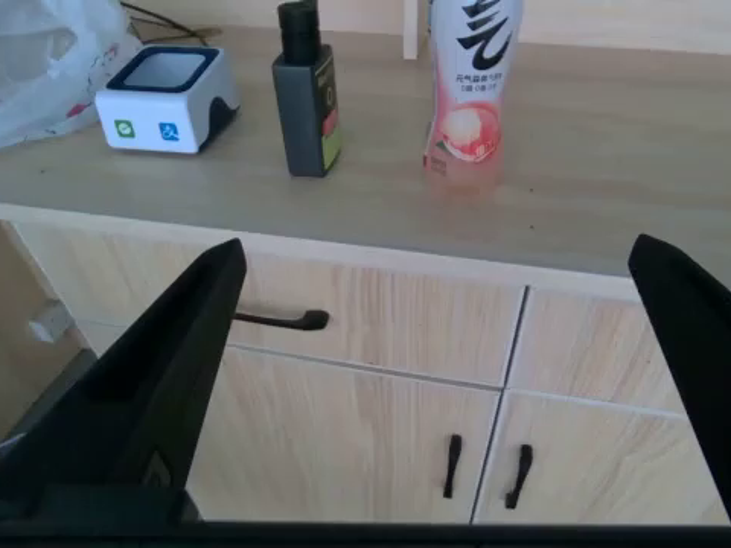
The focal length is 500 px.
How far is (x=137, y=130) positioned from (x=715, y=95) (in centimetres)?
64.0

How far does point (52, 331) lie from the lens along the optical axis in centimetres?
141.5

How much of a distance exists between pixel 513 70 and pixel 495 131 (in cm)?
29.1

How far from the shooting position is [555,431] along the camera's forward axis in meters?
0.508

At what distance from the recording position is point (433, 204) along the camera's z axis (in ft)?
1.376

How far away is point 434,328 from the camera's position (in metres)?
0.427

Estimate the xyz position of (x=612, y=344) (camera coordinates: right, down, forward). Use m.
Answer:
(0.209, 0.060, 0.400)

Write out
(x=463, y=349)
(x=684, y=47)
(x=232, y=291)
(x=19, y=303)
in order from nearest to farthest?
(x=232, y=291)
(x=463, y=349)
(x=684, y=47)
(x=19, y=303)

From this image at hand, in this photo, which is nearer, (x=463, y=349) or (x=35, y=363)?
(x=463, y=349)

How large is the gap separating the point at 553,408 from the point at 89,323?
0.501 m

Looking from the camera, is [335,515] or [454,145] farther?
[335,515]

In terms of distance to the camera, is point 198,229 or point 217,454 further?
point 217,454

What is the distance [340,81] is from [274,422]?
1.428 ft

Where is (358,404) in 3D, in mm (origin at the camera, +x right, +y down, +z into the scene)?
(-7, 144, 545)

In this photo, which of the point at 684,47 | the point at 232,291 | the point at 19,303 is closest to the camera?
the point at 232,291

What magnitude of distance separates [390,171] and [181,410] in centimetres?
39.7

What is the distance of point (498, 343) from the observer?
1.396 ft

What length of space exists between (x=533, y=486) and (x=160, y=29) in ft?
2.835

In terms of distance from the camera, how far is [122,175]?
0.479m

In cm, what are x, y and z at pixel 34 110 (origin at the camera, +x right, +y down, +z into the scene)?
(-33.8, -16.8, 52.8)

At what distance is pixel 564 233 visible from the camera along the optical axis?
0.385 meters

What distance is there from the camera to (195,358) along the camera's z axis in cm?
9.2

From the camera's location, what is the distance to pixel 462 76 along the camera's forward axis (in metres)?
0.351
